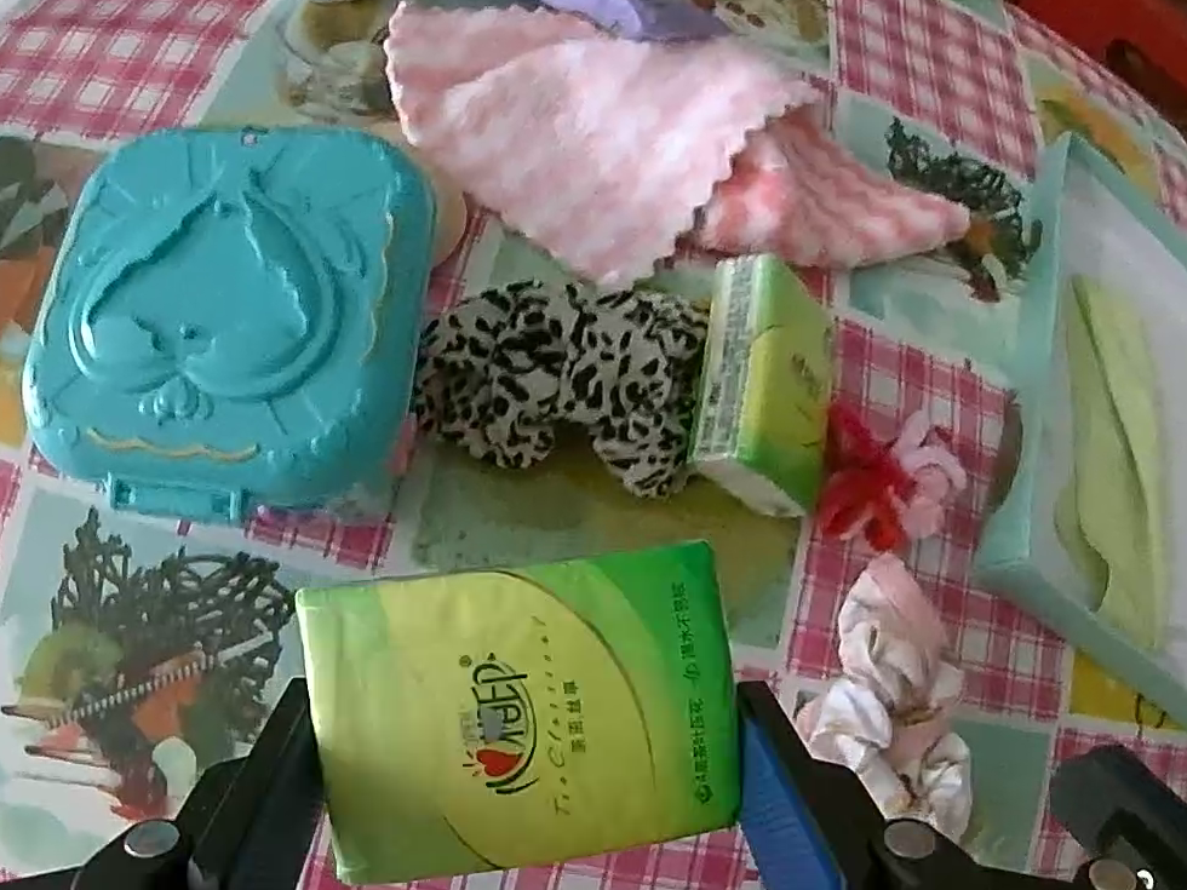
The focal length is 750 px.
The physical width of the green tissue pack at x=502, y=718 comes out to 6 cm.
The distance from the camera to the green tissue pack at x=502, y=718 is 10 cm.
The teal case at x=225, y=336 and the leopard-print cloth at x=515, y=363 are 8 cm apart.
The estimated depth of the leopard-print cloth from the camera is 19 cm.
